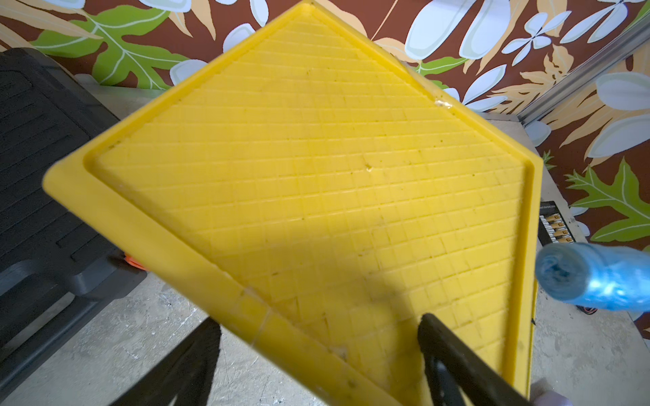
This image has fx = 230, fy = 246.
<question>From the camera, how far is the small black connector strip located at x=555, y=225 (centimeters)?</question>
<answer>Approx. 44.1 centimeters</answer>
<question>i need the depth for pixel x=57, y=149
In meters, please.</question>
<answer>Approx. 0.223 meters</answer>
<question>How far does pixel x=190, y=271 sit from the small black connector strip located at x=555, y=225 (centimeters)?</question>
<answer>Approx. 61.6 centimeters</answer>
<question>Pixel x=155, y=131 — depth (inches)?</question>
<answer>Approx. 4.0 inches</answer>
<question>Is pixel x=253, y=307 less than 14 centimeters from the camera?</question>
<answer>Yep</answer>
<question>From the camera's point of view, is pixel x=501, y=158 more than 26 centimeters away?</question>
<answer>Nope</answer>
